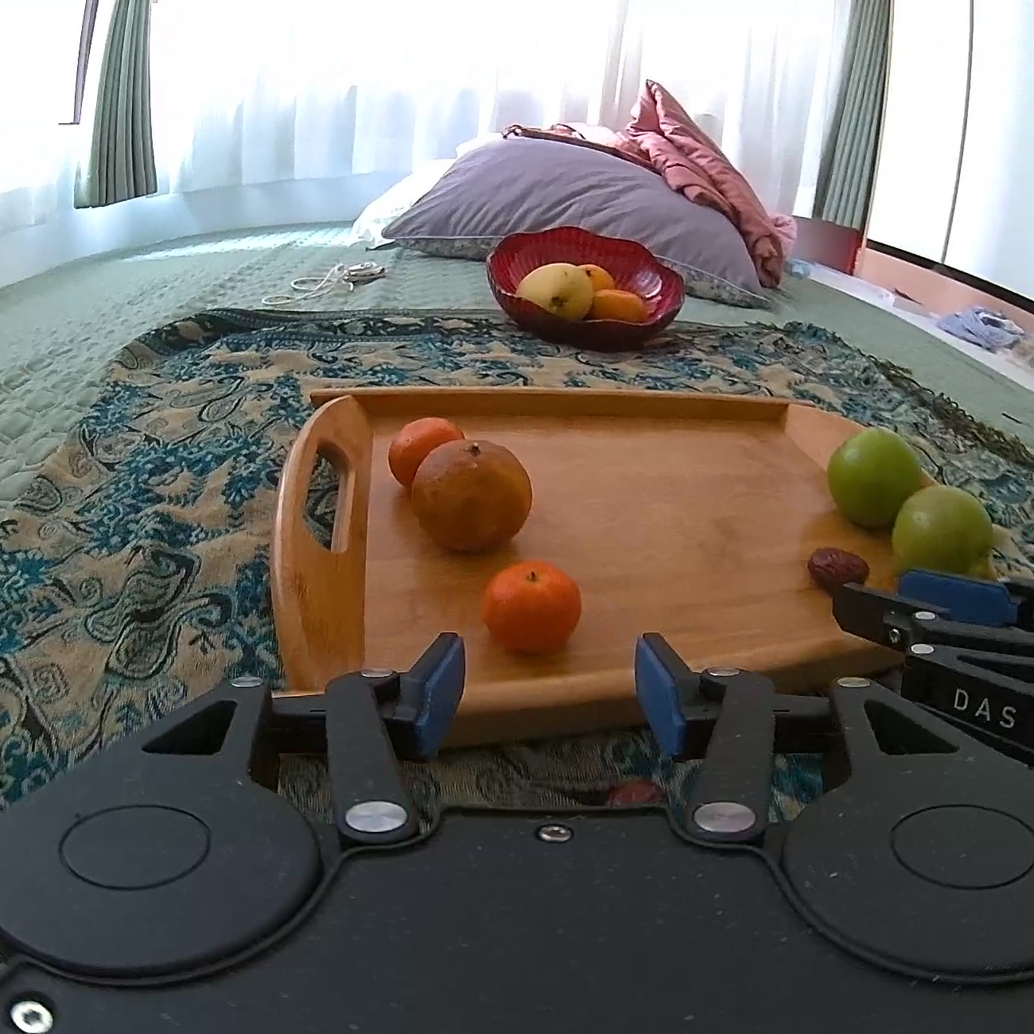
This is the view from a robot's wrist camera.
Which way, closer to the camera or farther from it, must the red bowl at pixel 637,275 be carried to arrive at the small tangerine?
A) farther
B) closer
B
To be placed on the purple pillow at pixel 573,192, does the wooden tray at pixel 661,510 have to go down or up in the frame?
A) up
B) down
A
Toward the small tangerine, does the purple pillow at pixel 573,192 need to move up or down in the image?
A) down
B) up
A
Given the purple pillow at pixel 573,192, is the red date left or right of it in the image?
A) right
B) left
A
